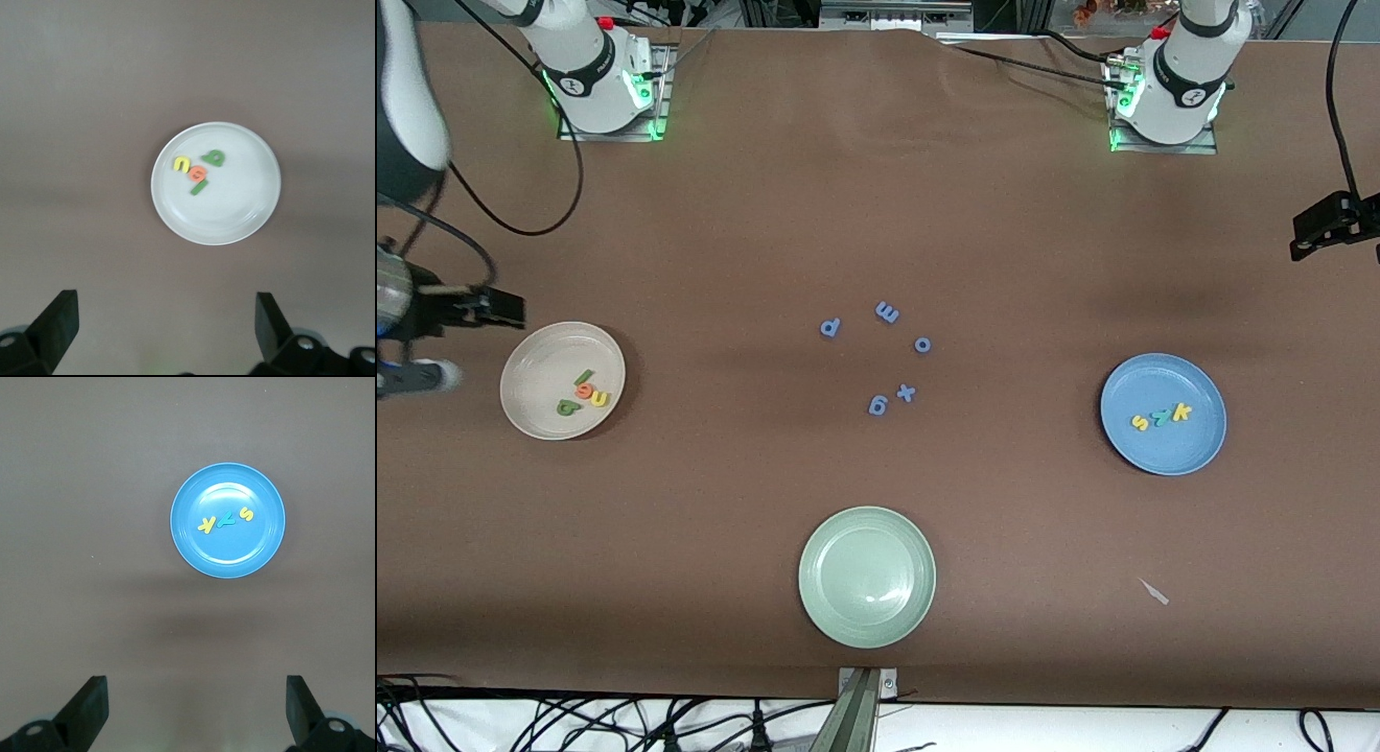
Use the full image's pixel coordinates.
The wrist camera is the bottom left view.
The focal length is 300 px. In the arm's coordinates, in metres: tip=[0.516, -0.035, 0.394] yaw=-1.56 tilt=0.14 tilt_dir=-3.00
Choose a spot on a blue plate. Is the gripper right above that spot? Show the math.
Blue plate: pixel (200, 553)
Where the gripper would land: (207, 554)
Offset right in the picture ~ -0.013 m
Offset up in the picture ~ 0.002 m
Picture right, in the arm's axes = (cos(yaw), sin(yaw)) = (cos(-1.56), sin(-1.56)) = (0.011, -1.000)
Picture up, in the arm's axes = (-sin(yaw), cos(yaw)) = (1.000, 0.011)
Move = offset right * picture right + offset up * picture up = -0.013 * (0.011, -1.000) + 0.002 * (1.000, 0.011) = (0.002, 0.013) m
New position = tip + move = (0.516, -0.035) + (0.002, 0.013) = (0.518, -0.022) m
Length of the move = sqrt(0.002**2 + 0.013**2) = 0.013 m
Lined up (within 0.02 m)? 0.013 < 0.02, so yes
